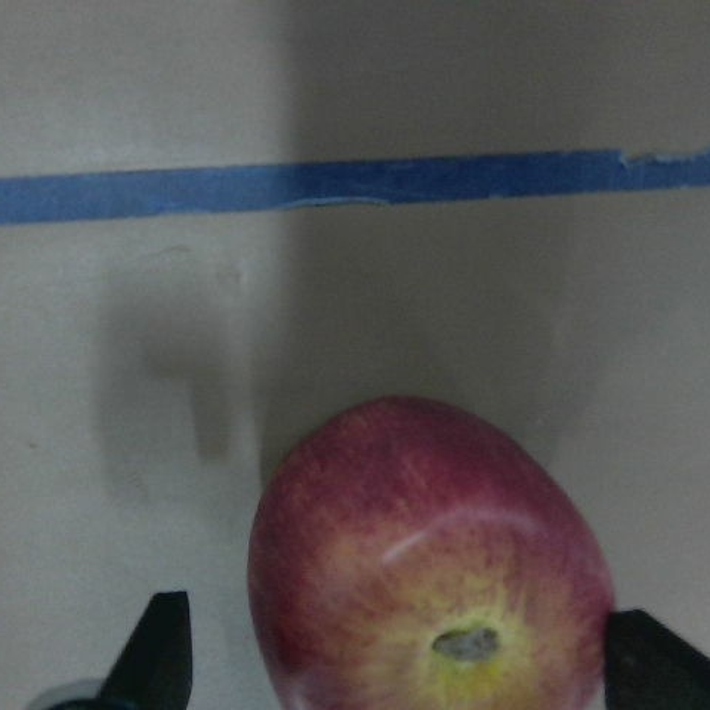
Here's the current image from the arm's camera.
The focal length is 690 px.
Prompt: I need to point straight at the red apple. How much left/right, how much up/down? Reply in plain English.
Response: I'd say 0.4 centimeters right and 1.9 centimeters up.

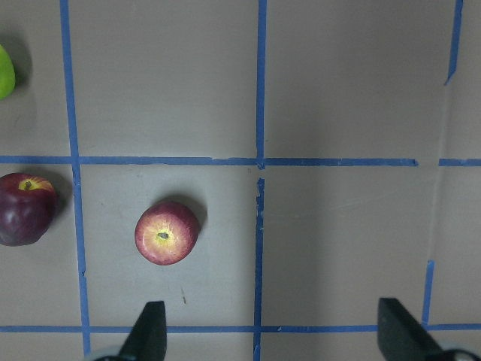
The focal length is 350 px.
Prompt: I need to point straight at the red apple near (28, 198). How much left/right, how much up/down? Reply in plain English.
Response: I'd say 26.4 centimeters left and 0.9 centimeters up.

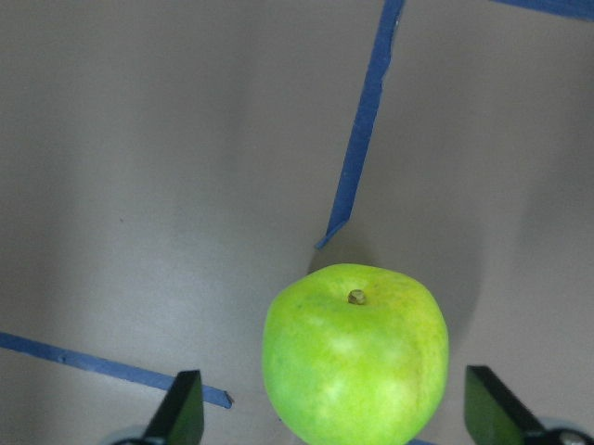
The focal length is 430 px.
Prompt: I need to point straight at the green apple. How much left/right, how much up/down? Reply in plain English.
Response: I'd say 0.9 centimeters right and 0.6 centimeters up.

